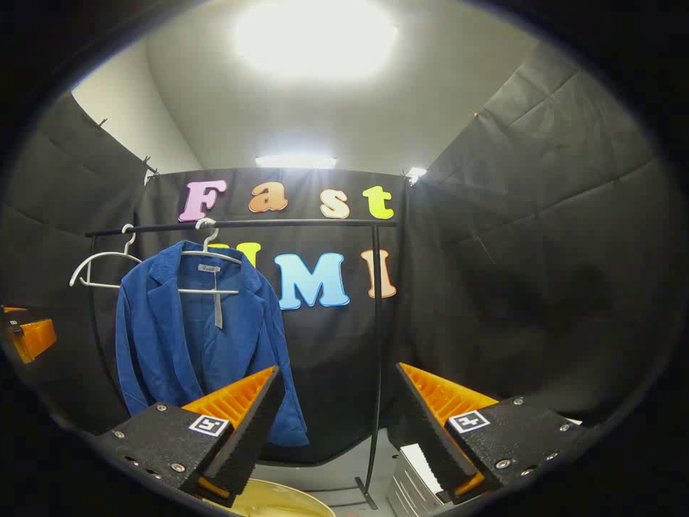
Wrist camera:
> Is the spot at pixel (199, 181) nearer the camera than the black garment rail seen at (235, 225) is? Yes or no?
no
